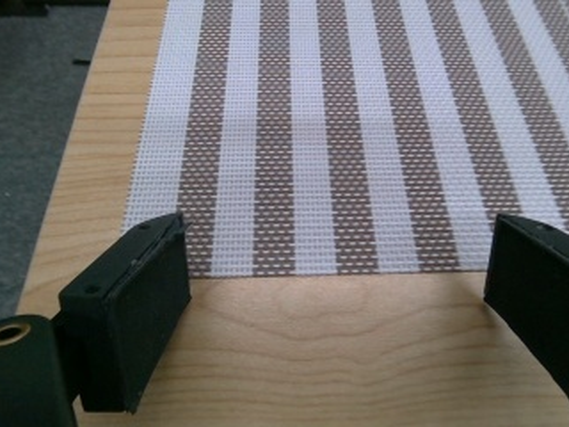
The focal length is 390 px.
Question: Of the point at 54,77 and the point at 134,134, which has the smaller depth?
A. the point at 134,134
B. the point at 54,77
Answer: A. the point at 134,134

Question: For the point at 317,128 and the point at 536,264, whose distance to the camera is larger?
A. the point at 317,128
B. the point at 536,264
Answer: A. the point at 317,128

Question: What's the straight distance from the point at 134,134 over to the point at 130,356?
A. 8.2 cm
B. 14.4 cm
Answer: A. 8.2 cm

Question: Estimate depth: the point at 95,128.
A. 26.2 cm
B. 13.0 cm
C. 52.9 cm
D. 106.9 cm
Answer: B. 13.0 cm

